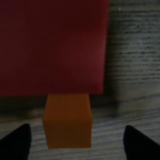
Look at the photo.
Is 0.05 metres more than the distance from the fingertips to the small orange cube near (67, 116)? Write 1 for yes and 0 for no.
1
